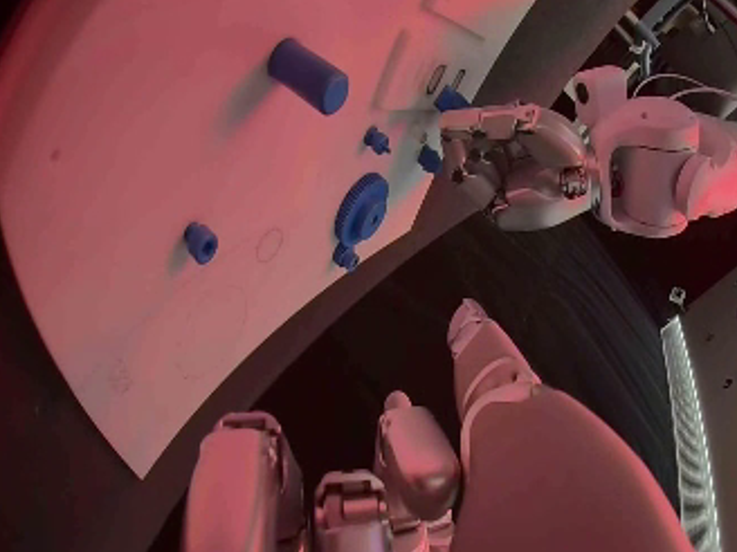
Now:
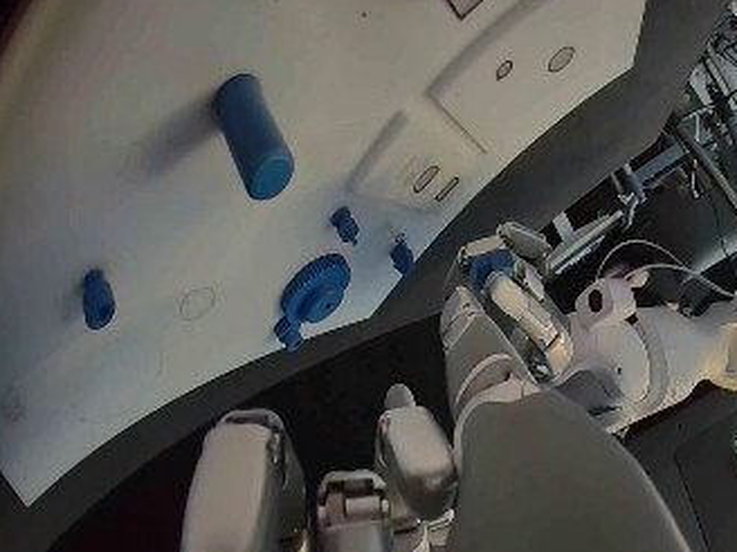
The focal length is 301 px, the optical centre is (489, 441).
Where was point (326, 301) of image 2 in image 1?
[374, 215]
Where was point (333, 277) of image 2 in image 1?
[375, 191]
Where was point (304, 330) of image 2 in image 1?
[359, 251]
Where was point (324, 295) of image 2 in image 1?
[370, 209]
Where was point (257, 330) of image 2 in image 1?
[320, 260]
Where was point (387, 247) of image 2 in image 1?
[414, 154]
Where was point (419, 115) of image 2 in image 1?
[419, 27]
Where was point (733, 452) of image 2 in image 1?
out of view
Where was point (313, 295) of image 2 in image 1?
[361, 213]
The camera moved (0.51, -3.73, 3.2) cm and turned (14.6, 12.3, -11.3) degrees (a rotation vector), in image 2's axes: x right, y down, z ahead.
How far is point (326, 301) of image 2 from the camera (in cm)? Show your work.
Match in image 1: (374, 215)
Lens distortion: too large to triangulate
Estimated depth ≈ 21.6 cm
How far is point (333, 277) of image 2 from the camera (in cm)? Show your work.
Match in image 1: (375, 191)
Lens distortion: too large to triangulate
Estimated depth ≈ 20.8 cm
